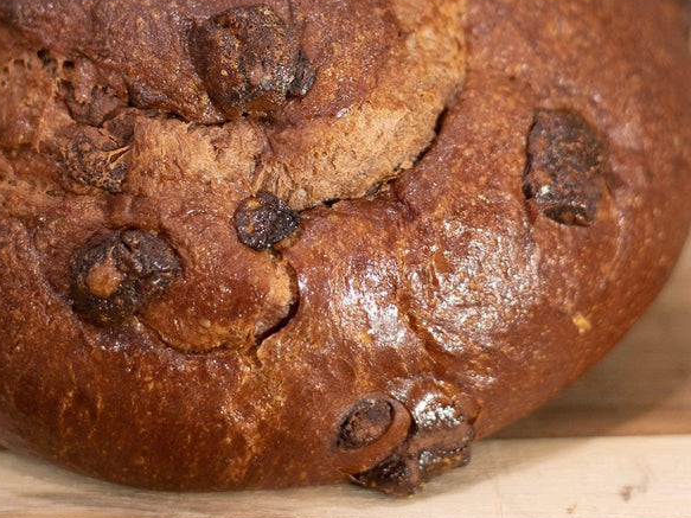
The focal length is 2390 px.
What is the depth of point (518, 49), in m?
0.301
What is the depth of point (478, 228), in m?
0.292
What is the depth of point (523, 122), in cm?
29.8
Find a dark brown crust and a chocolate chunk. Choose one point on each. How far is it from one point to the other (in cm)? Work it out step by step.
Dark brown crust: pixel (213, 113), depth ≈ 29.5 cm
Chocolate chunk: pixel (423, 449), depth ≈ 29.1 cm
Offset in the image plane ≈ 4.8 cm
Depth offset = 29.5 − 29.1 = 0.4 cm
Distance = √(offset in the image plane² + depth offset²) = √(4.8² + 0.4²) = 4.8 cm
